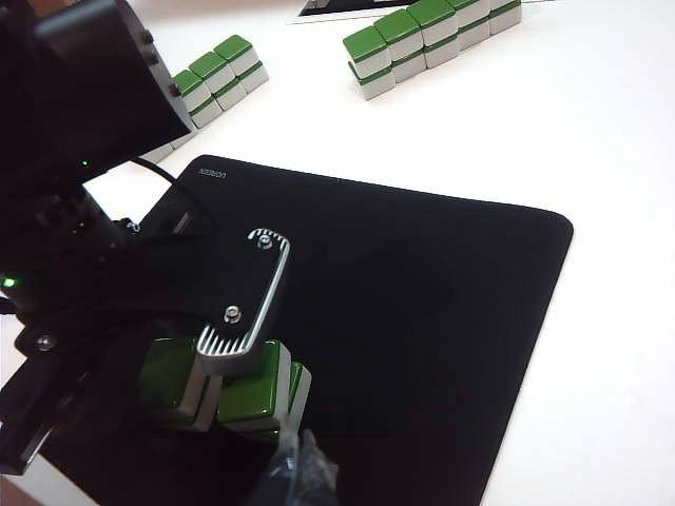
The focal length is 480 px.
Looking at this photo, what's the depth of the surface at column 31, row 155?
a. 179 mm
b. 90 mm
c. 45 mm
a
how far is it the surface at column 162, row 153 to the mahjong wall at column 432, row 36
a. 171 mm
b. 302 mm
b
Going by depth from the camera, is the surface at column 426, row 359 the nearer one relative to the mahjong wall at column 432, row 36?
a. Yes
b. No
a
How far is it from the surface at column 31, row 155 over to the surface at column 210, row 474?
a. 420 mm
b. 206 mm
b
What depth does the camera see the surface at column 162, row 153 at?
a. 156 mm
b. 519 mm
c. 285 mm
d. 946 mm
b
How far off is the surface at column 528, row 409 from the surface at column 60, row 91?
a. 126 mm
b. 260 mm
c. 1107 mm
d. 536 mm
b
